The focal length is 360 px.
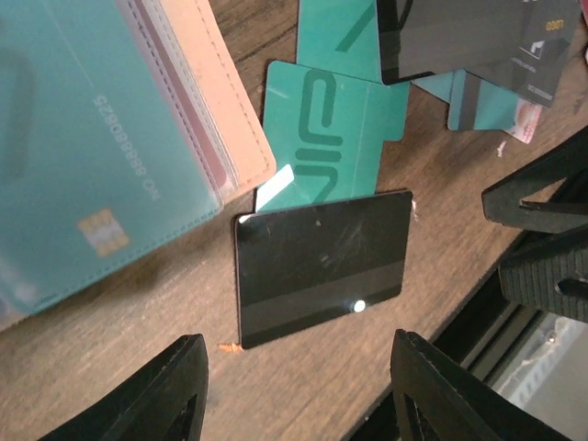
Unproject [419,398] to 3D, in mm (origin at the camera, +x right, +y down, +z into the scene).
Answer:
(25, 36, 75)

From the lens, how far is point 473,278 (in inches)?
8.49

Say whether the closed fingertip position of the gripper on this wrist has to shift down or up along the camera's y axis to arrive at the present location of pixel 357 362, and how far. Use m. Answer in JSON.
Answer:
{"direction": "down", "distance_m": 0.034}

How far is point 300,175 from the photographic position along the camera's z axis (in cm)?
13.0

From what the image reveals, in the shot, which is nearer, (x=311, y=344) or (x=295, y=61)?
(x=295, y=61)

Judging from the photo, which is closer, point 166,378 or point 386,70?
point 166,378

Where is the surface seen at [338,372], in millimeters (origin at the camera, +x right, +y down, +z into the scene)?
(20, 72, 173)

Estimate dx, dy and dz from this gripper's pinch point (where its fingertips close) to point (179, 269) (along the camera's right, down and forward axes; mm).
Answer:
(-39, -20, 21)

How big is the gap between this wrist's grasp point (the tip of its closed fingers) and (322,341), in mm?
69

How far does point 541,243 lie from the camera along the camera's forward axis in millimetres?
108

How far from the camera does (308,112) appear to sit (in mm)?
125

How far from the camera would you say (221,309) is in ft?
0.42

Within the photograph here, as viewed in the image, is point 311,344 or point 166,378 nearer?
point 166,378

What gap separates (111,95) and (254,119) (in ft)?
0.14

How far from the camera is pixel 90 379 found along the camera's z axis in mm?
110

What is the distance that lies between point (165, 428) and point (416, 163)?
139mm

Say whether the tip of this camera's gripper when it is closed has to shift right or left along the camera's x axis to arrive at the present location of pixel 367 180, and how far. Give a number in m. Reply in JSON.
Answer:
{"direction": "right", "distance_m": 0.028}

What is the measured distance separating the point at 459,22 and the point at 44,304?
0.585ft

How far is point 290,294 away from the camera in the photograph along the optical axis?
142mm

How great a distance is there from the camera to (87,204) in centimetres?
8.6

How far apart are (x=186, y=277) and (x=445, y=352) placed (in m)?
0.18

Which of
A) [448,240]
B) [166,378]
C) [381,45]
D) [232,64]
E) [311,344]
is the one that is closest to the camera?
[166,378]

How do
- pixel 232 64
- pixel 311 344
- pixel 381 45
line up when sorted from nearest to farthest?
1. pixel 232 64
2. pixel 381 45
3. pixel 311 344

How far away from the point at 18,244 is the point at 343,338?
0.13 meters

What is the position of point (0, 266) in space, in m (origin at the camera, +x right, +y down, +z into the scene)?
(-0.067, 0.010, 0.081)

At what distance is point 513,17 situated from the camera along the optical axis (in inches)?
6.56

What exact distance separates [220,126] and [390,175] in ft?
0.26
